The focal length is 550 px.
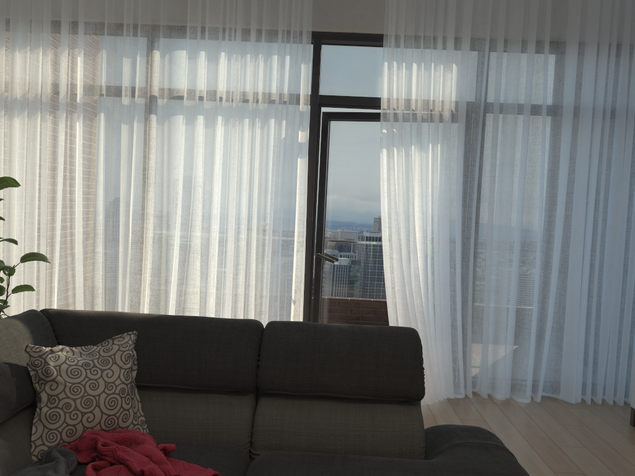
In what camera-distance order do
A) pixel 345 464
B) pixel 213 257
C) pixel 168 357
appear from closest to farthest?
pixel 345 464, pixel 168 357, pixel 213 257

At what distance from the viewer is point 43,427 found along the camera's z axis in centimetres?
180

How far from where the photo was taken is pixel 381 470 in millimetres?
1784

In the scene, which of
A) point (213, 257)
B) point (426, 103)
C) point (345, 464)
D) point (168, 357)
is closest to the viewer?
point (345, 464)

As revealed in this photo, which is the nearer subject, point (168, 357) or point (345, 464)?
point (345, 464)

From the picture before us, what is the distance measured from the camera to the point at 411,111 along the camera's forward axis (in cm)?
363

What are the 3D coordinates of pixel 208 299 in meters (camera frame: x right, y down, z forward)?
(-0.75, 0.42, 3.75)

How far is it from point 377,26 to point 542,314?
2.28 metres

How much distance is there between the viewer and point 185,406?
2.08 metres

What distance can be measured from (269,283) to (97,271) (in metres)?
1.26

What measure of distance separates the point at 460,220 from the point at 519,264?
522 mm

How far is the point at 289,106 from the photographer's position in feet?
12.0

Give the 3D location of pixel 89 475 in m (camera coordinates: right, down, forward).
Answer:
(-0.66, 0.69, 1.59)

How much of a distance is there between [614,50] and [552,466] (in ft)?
8.64

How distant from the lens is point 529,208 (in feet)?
12.2

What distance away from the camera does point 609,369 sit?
3739mm

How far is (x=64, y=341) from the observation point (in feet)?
7.13

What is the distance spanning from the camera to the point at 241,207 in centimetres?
385

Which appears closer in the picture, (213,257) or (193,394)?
(193,394)

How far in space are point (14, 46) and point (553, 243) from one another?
3857 mm

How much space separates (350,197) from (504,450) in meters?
2.44

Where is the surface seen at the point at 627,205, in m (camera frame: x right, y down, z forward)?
(2.06, -0.22, 3.65)
